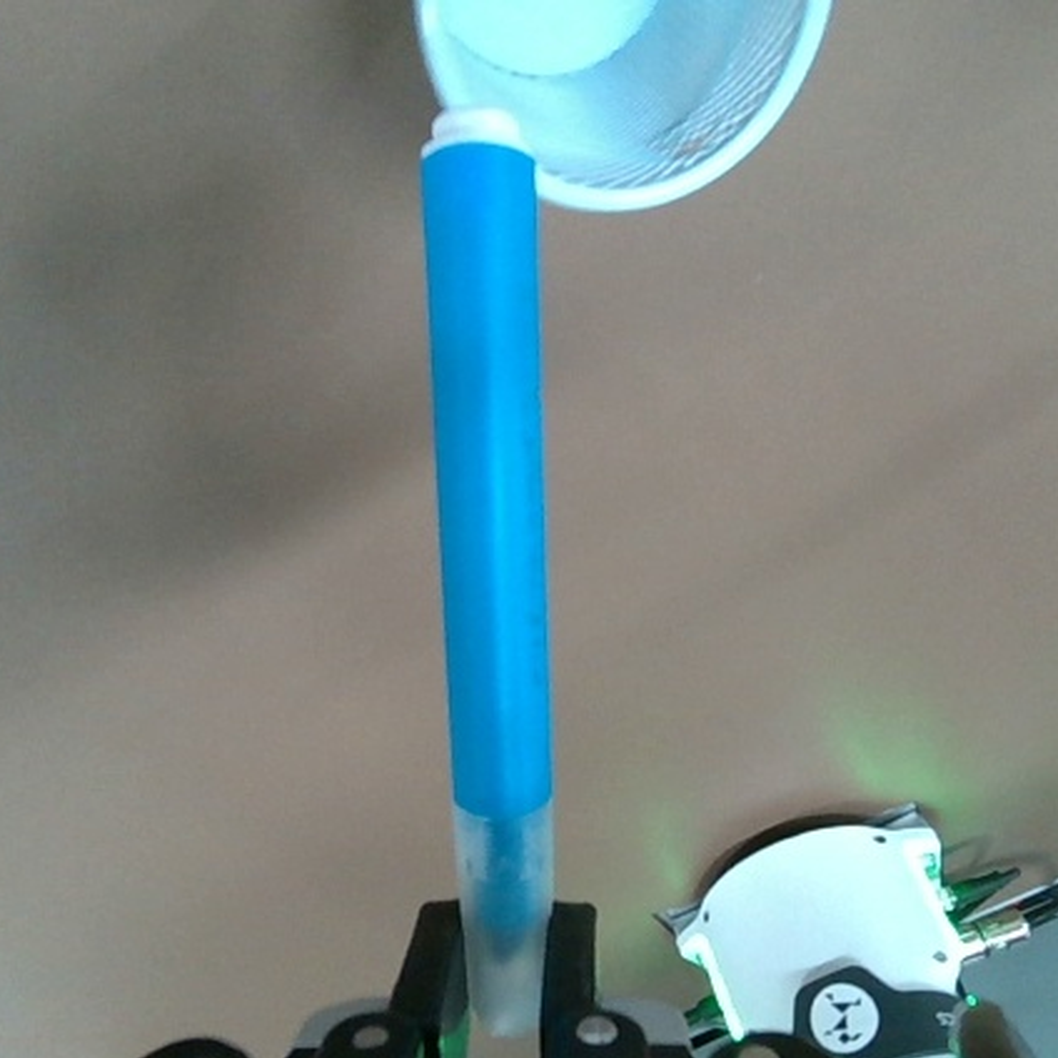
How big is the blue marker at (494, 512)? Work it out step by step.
True size ≈ 14.0 cm
Edge pixels: (476, 110), (519, 1032)
Apparent size = √((519 - 476)² + (1032 - 110)²) = 923 px
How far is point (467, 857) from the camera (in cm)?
15.2
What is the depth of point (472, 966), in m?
0.16
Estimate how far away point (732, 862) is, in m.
0.63
